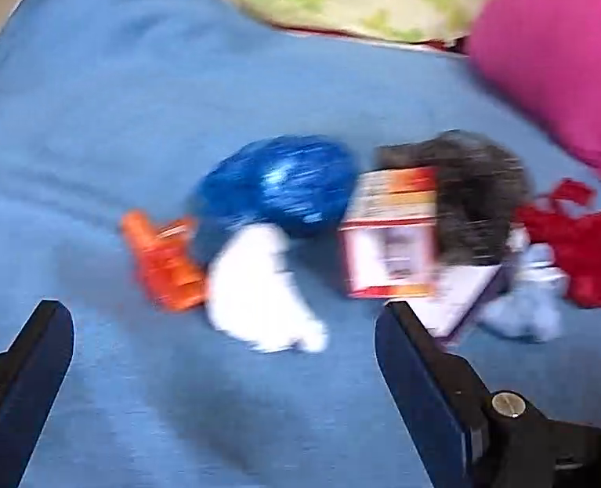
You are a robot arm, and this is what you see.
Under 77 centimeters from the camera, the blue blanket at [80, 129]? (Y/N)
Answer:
Y.
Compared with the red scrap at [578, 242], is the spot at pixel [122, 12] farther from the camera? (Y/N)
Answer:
Y.
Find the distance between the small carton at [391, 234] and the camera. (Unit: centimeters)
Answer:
26.0 centimeters.
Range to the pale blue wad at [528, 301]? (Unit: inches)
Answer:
10.6 inches.
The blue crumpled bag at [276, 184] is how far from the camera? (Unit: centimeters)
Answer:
29.2 centimeters.
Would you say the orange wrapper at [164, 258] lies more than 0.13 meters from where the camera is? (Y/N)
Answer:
Y.
